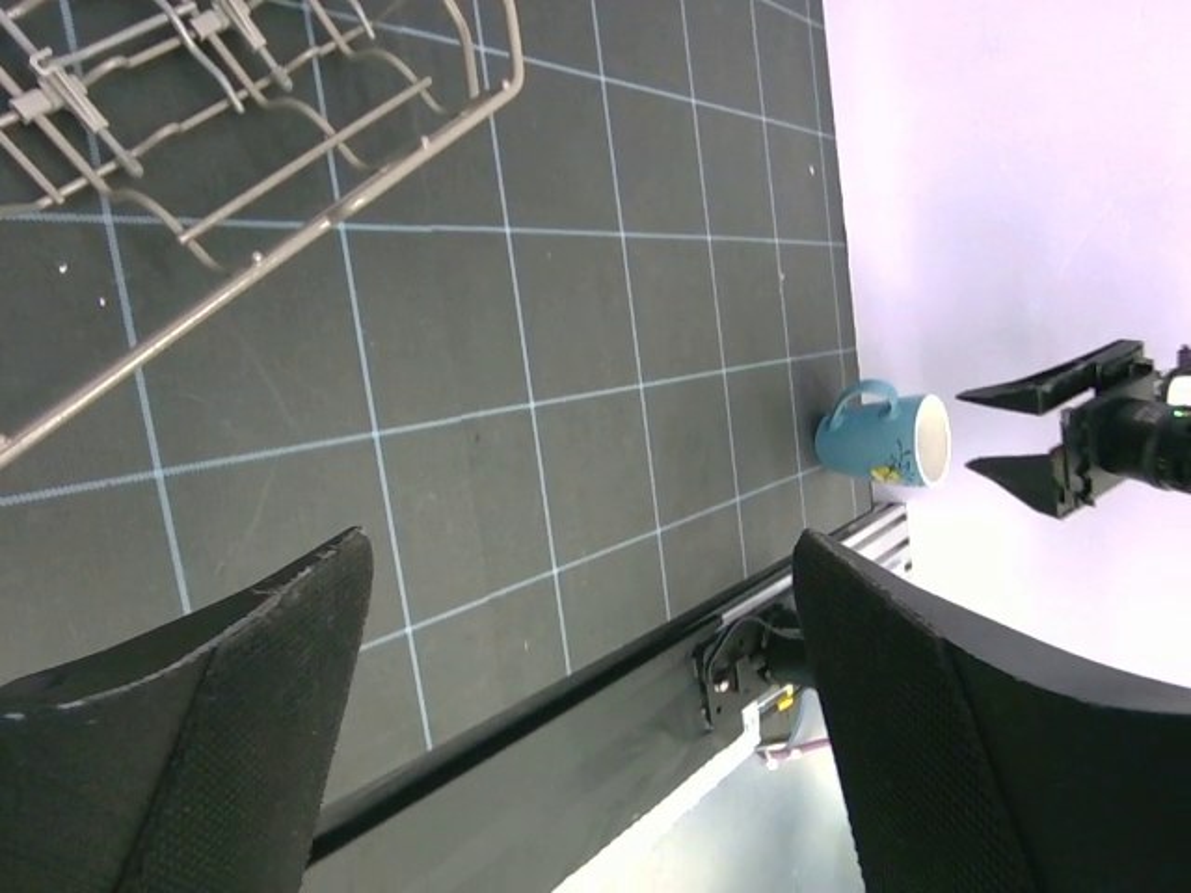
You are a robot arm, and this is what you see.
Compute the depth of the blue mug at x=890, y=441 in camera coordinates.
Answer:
0.642m
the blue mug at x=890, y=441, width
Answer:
0.116m
